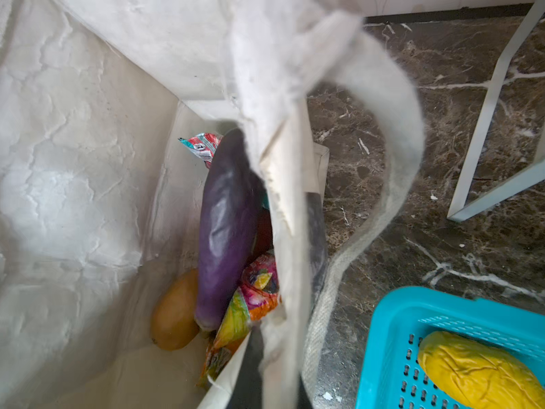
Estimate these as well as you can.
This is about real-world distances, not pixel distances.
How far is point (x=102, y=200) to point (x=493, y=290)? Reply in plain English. As the crow flies, point (x=102, y=200) to point (x=493, y=290) is 0.393 metres.
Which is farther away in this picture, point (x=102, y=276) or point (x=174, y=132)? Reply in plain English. Of point (x=102, y=276) and point (x=174, y=132), the more distant from the viewpoint is point (x=174, y=132).
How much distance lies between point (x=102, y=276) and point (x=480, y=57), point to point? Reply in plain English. The Euclidean distance from point (x=102, y=276) to point (x=480, y=57) measures 0.497 metres.
